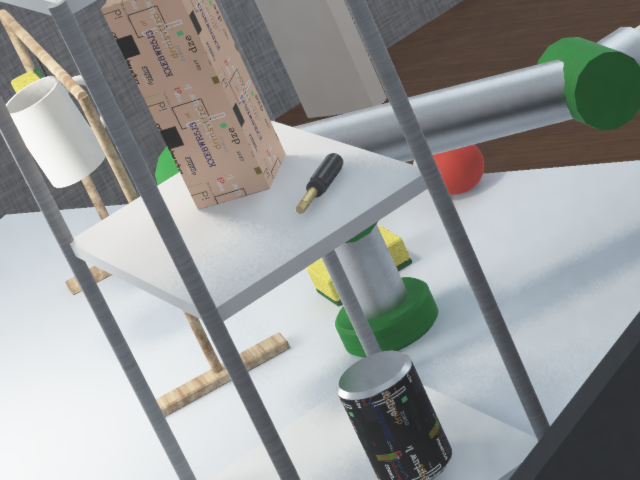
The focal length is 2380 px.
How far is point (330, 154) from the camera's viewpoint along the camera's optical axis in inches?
83.07

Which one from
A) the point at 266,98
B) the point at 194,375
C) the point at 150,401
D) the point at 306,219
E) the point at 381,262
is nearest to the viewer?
the point at 306,219

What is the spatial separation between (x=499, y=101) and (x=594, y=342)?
10.46 inches

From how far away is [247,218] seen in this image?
2103mm

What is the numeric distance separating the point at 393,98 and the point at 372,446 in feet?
1.14

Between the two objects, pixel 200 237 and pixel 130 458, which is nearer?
pixel 200 237

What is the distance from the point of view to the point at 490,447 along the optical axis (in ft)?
7.16

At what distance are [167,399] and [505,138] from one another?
233.2cm

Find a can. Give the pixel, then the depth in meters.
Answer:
[394,417], 2.139 meters

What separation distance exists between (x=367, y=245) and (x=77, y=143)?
1.205 ft

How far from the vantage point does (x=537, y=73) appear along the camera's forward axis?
239.9 centimetres

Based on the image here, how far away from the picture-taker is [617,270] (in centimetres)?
241.8

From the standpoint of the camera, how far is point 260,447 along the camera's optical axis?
236.4cm

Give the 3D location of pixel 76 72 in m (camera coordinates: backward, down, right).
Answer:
(-5.165, -0.364, -0.529)

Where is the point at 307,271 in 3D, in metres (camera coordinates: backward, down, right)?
(-2.725, 0.036, -0.014)

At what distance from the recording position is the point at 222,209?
2.15m

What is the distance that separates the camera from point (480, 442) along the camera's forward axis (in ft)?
7.21
